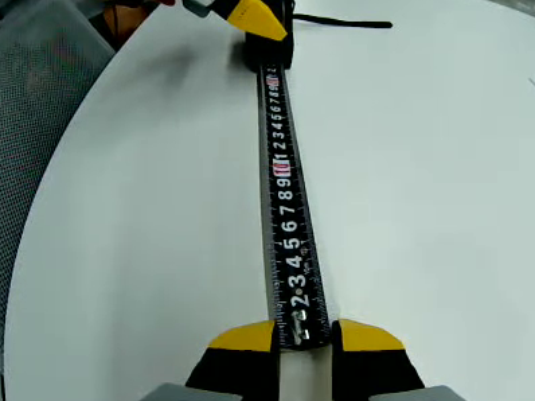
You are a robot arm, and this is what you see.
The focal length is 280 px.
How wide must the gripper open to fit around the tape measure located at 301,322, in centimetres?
Best guess: 2.3 centimetres.
